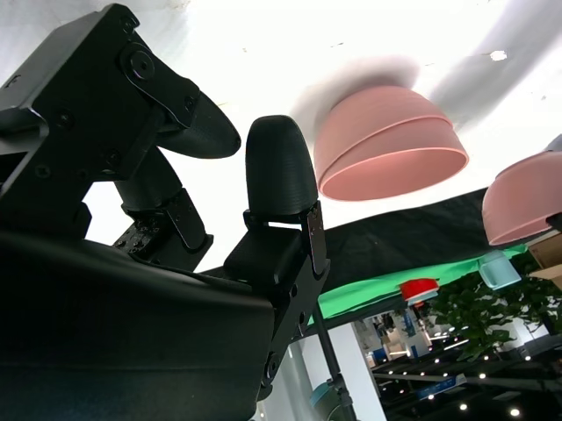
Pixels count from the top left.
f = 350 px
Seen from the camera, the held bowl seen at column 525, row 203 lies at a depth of 0.30 metres.
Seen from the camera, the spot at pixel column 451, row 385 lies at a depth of 4.39 metres.
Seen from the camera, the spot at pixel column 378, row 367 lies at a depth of 4.89 metres.
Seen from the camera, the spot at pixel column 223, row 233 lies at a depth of 0.49 metres.
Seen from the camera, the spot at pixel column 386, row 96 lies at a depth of 0.27 metres.
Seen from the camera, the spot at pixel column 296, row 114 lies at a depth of 0.29 metres.
